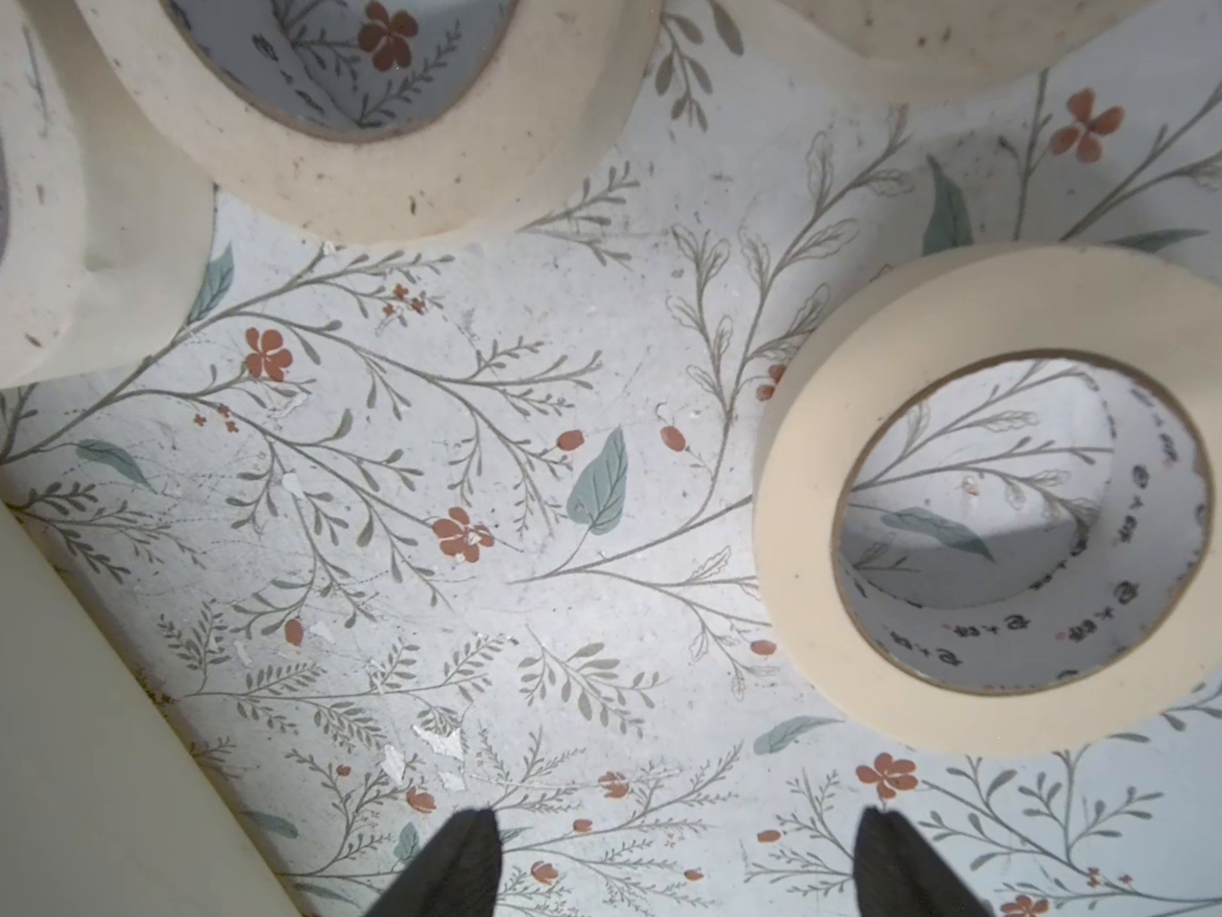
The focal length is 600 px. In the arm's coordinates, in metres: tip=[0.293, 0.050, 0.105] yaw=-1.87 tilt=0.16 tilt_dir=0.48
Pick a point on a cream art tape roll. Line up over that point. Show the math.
Cream art tape roll: at (401, 158)
Going straight down, the gripper lands at: (726, 559)
Gap right in the image ~ -0.067 m
Gap up in the image ~ 0.099 m
Image right, in the arm's axes = (cos(yaw), sin(yaw)) = (cos(-1.87), sin(-1.87)) = (-0.295, -0.956)
Image up, in the arm's axes = (-sin(yaw), cos(yaw)) = (0.956, -0.295)
Move = gap right * image right + gap up * image up = -0.067 * (-0.295, -0.956) + 0.099 * (0.956, -0.295) = (0.114, 0.035) m
New position = tip + move = (0.293, 0.050) + (0.114, 0.035) = (0.407, 0.085) m
Distance to move = sqrt(0.114**2 + 0.035**2) = 0.119 m
Lined up to begin with (within 0.02 m)? 0.119 >= 0.02, so no
